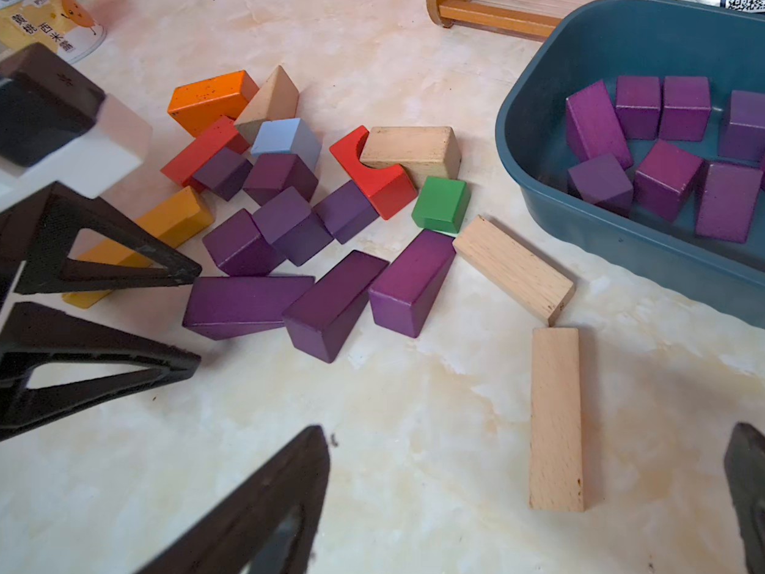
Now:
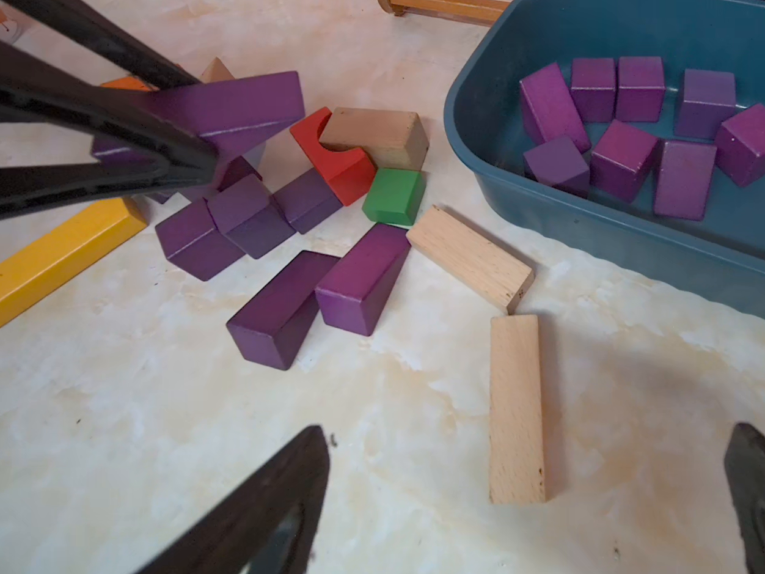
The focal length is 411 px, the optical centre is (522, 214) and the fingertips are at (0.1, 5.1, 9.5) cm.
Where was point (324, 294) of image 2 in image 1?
[375, 295]
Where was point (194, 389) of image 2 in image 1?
[254, 377]
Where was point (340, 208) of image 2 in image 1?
[375, 220]
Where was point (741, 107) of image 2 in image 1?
out of view
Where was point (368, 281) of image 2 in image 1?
[417, 285]
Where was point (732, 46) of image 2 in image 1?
out of view
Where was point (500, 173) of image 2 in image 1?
[549, 191]
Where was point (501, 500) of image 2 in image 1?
[540, 506]
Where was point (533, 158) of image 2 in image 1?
[577, 174]
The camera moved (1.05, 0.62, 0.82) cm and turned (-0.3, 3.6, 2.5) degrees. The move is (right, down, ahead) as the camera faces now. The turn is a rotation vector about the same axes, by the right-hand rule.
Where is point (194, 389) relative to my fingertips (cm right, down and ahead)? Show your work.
Same point in image 1: (254, 377)
Lens distortion: small
With the camera's turn undone = (254, 377) rotated by (0.3, -3.6, -2.5) degrees = (224, 394)
Parallax in x = 224 - 194 = 30 px
Pixels from centre = 224 - 522 = -298 px
Depth = (focal length · move right - pixels from centre · move ahead) / parallax = (411 · 1.05 - (-298) · 0.82) / 30 = (431.55 - (-244.36)) / 30 = 675.91 / 30 = 22.5 cm
Right of the camera ≈ -18.0 cm
Down from the camera ≈ 9.0 cm
Offset = (right, down, depth) - fingertips = (-18.0, 9.0, 22.5) - (0.1, 5.1, 9.5) = (-18.1, 3.9, 13.0) cm
Between the fingers? no
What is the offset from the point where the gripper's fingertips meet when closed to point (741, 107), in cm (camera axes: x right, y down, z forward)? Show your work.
Same point in image 1: out of view, so can't triangulate
Estimated depth ≈ 27.8 cm
Right of the camera ≈ 14.8 cm
Down from the camera ≈ -6.7 cm
Offset = (right, down, depth) - fingertips = (14.8, -6.7, 27.8) - (0.1, 5.1, 9.5) = (14.7, -11.8, 18.3) cm
Between the fingers? no
